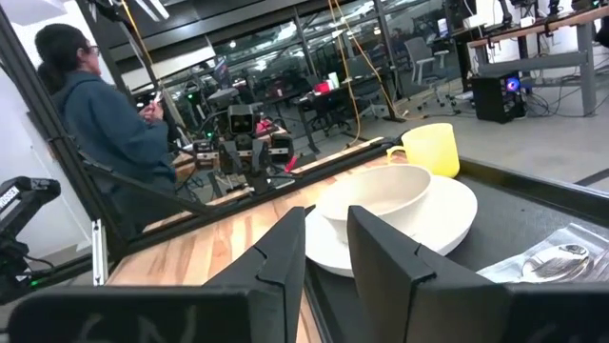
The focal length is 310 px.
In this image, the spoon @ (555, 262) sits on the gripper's right.
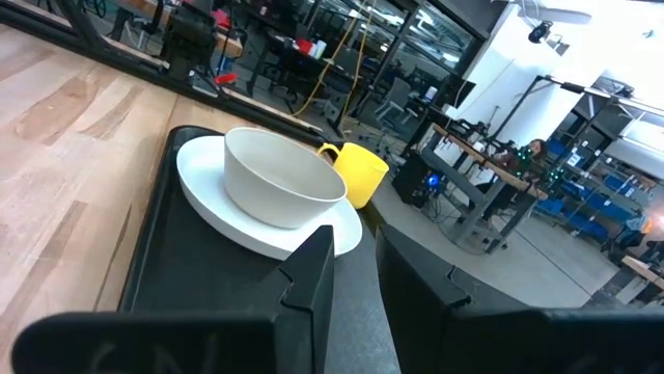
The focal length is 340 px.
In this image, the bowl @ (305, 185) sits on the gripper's left.
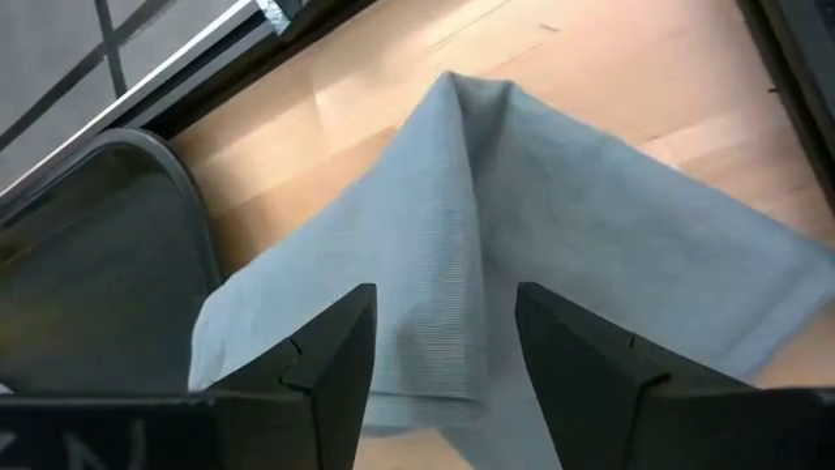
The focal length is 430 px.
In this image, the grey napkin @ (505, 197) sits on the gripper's right.
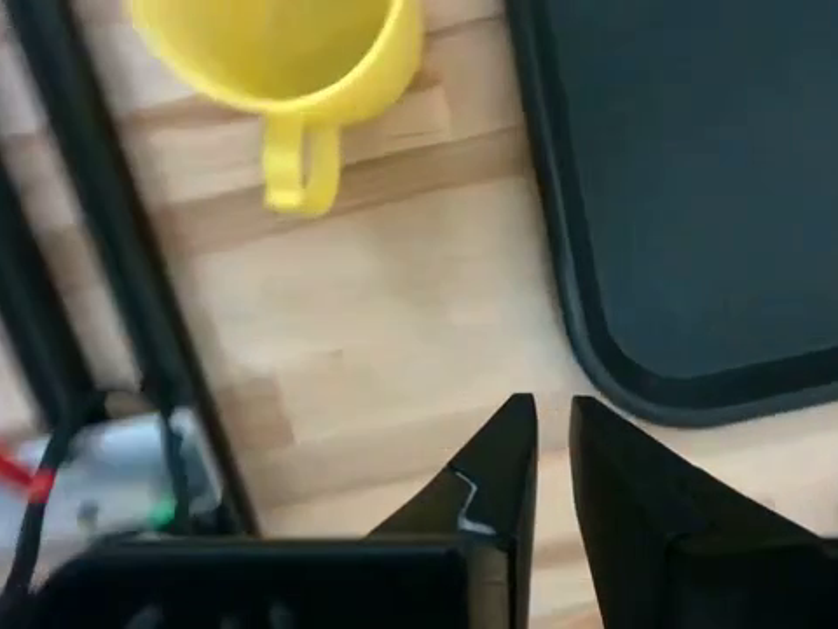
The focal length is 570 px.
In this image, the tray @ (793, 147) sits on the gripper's right.
